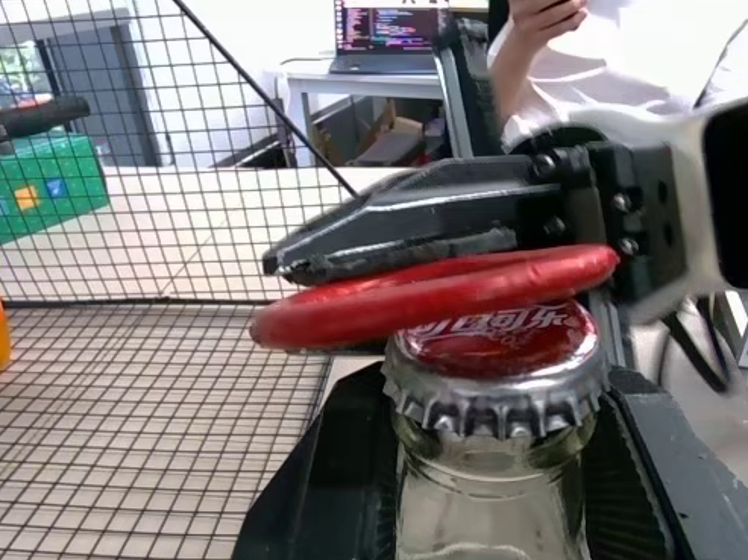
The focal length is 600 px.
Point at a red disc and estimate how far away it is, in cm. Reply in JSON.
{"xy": [352, 311], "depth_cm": 6.3}
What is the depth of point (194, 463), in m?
0.29
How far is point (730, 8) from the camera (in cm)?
89.2
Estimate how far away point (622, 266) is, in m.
0.13
